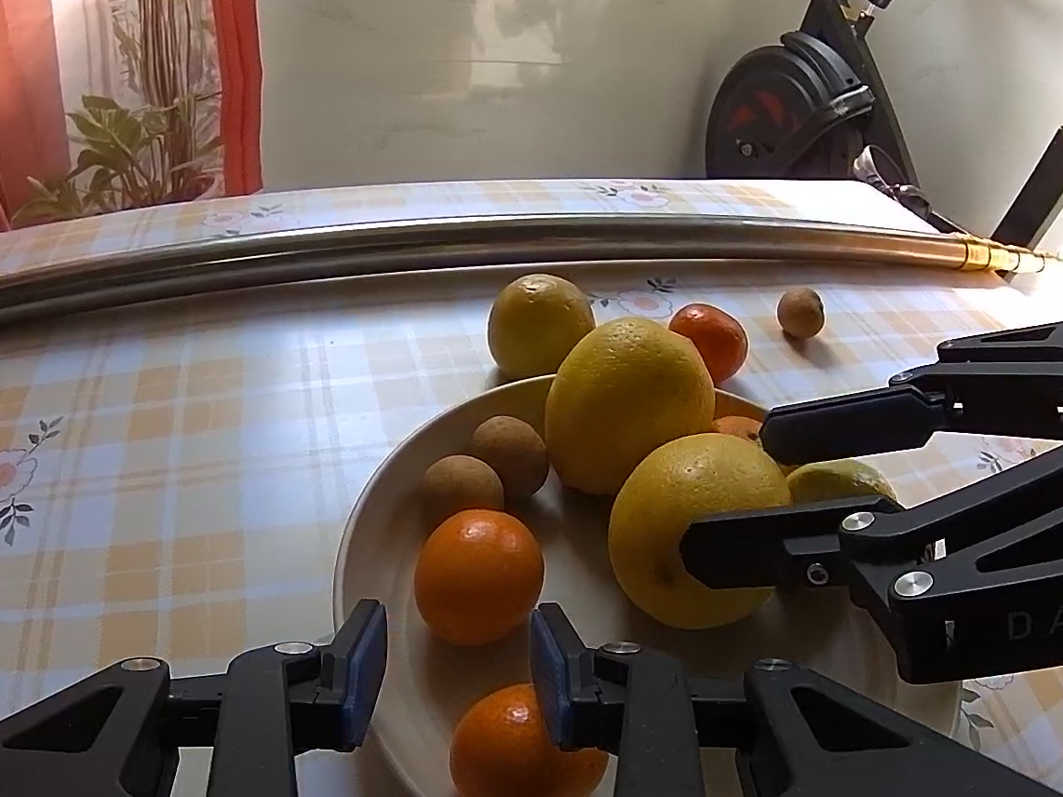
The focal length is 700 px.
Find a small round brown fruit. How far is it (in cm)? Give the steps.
Pixel: (505, 442)
Endpoints: (486, 421), (540, 487)
Span in the image = sqrt((540 - 486)**2 + (487 - 421)**2) = 85 px
Actual span ~ 2.9 cm
Distance from the camera = focal length * actual span / span in the image = 700 * 2.9 / 85 = 23.9 cm
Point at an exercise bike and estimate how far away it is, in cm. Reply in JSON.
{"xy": [805, 106], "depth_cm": 106.3}
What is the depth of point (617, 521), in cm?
19.1
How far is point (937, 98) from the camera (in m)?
1.003
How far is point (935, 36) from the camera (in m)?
0.959
